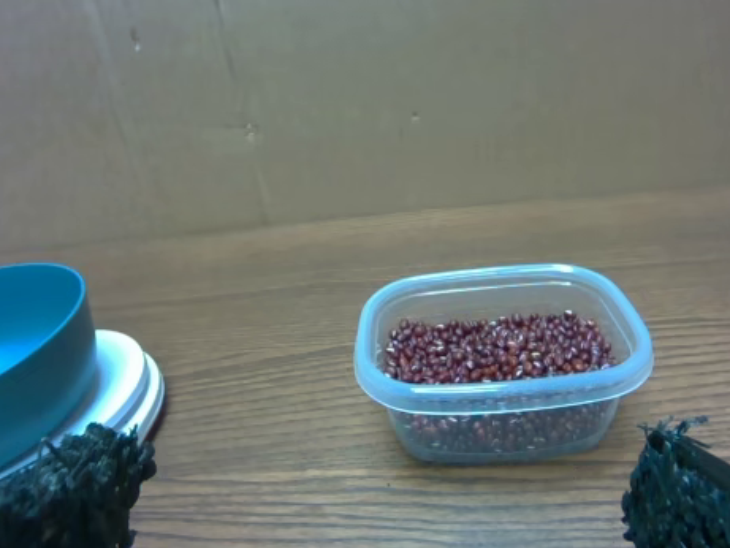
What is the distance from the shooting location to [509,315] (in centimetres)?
34.2

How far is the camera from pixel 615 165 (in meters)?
0.579

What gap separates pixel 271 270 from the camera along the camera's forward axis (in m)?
0.544

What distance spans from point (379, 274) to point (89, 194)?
0.396 m

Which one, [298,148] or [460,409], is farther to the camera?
[298,148]

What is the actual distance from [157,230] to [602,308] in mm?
549

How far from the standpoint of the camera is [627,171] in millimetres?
582

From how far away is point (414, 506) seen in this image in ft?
0.918

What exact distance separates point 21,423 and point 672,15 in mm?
639

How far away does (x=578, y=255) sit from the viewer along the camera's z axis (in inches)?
18.93

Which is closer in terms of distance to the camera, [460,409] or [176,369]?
[460,409]

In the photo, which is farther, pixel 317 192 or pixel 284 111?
pixel 317 192

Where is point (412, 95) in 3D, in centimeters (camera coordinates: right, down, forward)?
(5.3, -19.6, 56.0)

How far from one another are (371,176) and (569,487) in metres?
0.420

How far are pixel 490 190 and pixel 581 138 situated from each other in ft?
0.385

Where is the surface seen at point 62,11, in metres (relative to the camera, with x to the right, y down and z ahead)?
(-0.316, -0.275, 0.547)

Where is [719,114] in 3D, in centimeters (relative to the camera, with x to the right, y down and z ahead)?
(39.4, -17.6, 54.2)

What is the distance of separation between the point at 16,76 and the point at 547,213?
2.008 ft

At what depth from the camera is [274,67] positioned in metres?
0.558

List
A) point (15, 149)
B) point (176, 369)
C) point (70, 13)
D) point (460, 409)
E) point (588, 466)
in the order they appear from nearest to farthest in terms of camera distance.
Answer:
point (460, 409)
point (588, 466)
point (176, 369)
point (70, 13)
point (15, 149)

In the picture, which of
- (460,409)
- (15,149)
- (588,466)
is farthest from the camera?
(15,149)

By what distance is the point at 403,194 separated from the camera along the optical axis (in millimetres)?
617

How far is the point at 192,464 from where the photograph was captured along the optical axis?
329 mm
